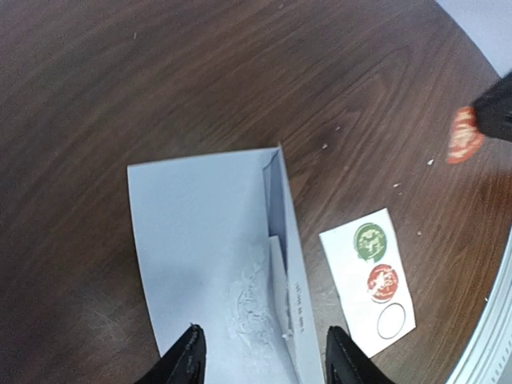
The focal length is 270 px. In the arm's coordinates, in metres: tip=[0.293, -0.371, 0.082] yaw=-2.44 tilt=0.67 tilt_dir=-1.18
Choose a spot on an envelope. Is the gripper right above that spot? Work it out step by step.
Envelope: at (216, 232)
Where the gripper would land: (236, 303)
Gap right in the picture ≈ -0.013 m
Gap up in the picture ≈ 0.048 m
Picture right, in the arm's axes = (cos(yaw), sin(yaw)) = (cos(-2.44), sin(-2.44)) = (-0.764, -0.645)
Picture up, in the arm's axes = (-sin(yaw), cos(yaw)) = (0.645, -0.764)
Move = gap right * picture right + gap up * picture up = -0.013 * (-0.764, -0.645) + 0.048 * (0.645, -0.764) = (0.041, -0.028) m
New position = tip + move = (0.293, -0.371) + (0.041, -0.028) = (0.334, -0.399) m
Distance to move = sqrt(0.041^2 + (-0.028)^2) = 0.050 m
Lined up (within 0.02 m)? 0.050 >= 0.02, so no
